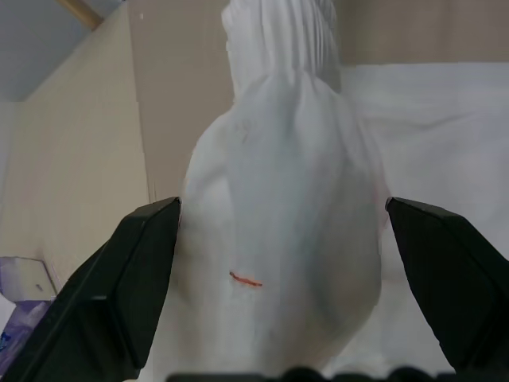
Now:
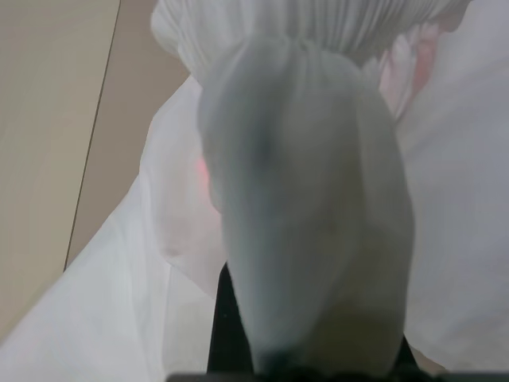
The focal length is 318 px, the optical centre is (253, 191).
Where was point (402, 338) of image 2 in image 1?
on the gripper
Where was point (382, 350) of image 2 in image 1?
on the gripper
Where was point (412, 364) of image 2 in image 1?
on the gripper
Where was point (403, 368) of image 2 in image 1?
on the gripper
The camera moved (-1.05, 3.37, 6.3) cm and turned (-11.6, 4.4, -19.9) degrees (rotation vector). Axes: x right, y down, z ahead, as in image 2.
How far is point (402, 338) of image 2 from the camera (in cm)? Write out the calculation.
Same point in image 1: it moves with the camera, so can't triangulate
Depth by eye ≈ 6.8 cm
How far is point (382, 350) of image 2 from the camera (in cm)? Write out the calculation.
Same point in image 1: it moves with the camera, so can't triangulate
Depth by eye ≈ 6.0 cm
